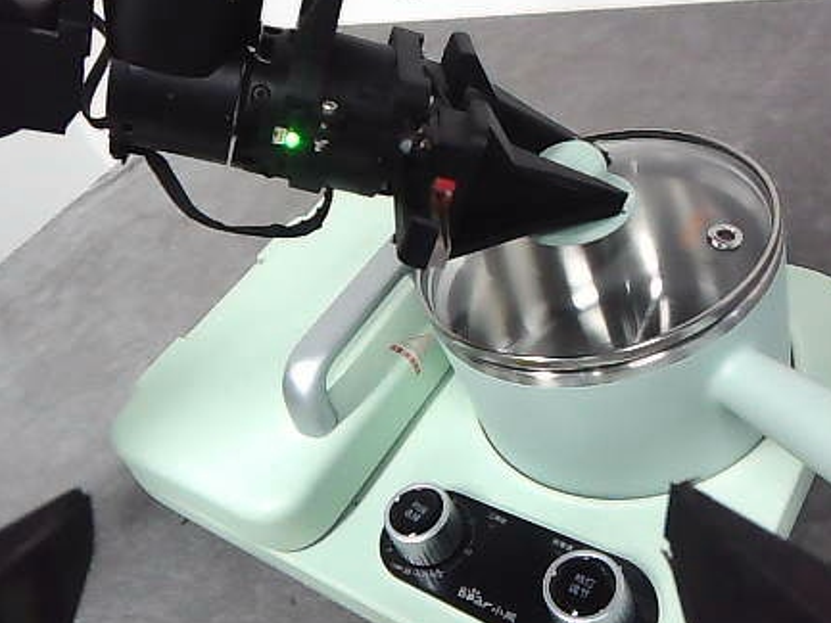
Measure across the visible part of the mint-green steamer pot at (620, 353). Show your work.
Real span ≈ 13.4 cm
Edges: (526, 474), (786, 304)
Apparent span = √((786 − 526)² + (474 − 304)²) = 311 px
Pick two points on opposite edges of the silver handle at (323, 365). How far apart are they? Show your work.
Real span ≈ 10.2 cm
Edges: (296, 426), (374, 253)
Apparent span = √((374 − 296)² + (426 − 253)²) = 190 px
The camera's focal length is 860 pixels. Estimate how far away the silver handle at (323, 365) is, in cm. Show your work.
Distance = focal length × real span / apparent span = 860 × 10.2 / 190 = 46.2 cm
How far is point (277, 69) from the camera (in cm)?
31.3
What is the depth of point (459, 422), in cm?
45.4
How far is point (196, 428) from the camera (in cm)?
47.7
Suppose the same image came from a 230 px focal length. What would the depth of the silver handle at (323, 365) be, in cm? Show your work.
Distance = focal length × real span / apparent span = 230 × 10.2 / 190 = 12.3 cm
